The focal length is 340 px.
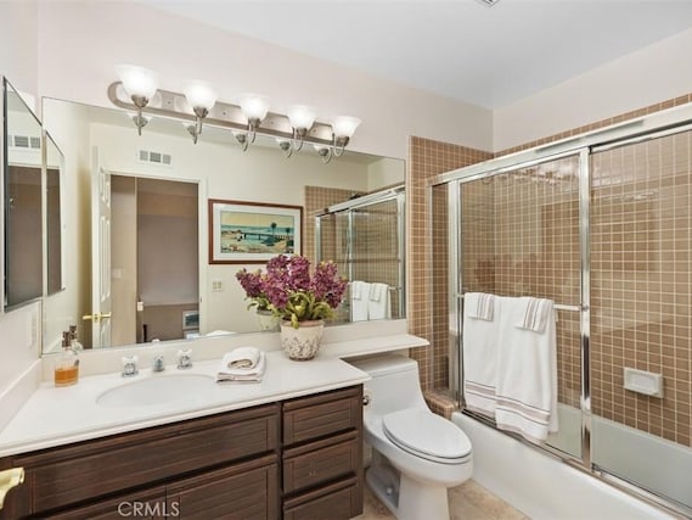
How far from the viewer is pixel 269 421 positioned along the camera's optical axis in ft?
4.28

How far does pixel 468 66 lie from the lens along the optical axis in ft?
7.12

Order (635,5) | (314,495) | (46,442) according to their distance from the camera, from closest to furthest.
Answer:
(46,442)
(314,495)
(635,5)

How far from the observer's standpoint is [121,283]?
1.58 meters

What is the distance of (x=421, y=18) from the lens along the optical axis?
1741mm

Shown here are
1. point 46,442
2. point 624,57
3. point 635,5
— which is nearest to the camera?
point 46,442

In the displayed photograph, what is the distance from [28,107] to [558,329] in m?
2.51

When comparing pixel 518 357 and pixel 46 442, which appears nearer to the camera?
pixel 46 442

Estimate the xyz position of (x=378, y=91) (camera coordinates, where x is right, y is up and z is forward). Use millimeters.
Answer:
(214, 1107, 2267)

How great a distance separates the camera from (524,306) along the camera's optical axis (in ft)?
6.00

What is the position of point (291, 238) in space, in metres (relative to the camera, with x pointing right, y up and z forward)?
(-0.32, 0.13, 1.97)

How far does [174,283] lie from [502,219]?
6.98 ft

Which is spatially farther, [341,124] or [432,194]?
[432,194]

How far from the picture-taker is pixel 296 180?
202 cm

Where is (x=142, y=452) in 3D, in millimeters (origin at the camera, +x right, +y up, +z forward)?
(-659, -622, 1096)

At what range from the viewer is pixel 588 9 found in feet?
5.48

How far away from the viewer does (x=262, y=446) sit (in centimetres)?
129

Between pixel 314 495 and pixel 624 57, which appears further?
pixel 624 57

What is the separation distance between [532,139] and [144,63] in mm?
2505

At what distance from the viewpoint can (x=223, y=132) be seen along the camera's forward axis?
5.87ft

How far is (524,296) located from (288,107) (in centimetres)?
176

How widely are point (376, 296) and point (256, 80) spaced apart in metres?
1.46

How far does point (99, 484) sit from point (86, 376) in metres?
0.57
